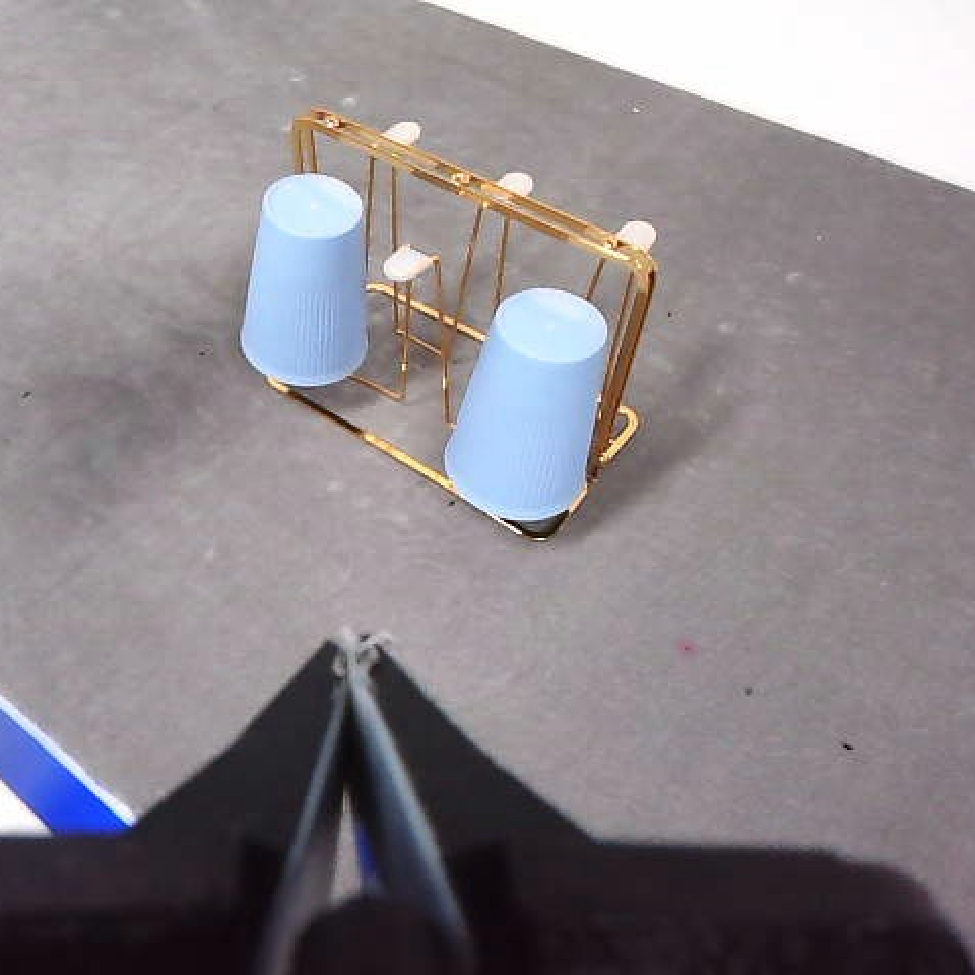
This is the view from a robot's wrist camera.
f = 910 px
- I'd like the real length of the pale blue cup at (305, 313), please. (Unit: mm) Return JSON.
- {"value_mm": 118}
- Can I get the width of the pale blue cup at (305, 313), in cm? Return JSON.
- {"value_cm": 6}
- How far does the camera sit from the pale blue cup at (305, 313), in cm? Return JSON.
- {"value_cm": 51}
